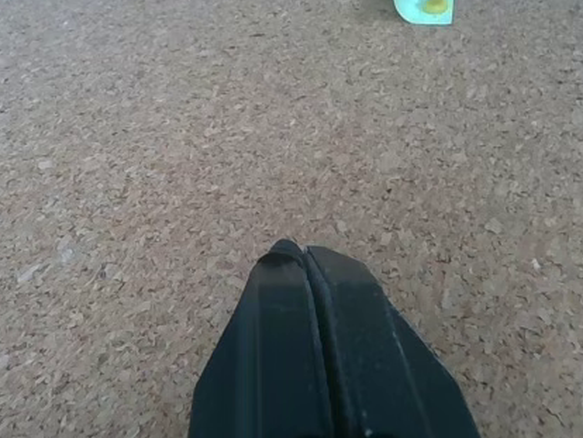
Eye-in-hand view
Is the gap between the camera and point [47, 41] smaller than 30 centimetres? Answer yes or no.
Yes.

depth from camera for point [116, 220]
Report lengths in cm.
12.4 centimetres.

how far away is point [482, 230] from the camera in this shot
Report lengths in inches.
4.6 inches.

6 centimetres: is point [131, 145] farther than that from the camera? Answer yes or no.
Yes.

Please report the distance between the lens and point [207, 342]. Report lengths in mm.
102 millimetres.

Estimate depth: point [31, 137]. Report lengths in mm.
148 millimetres.

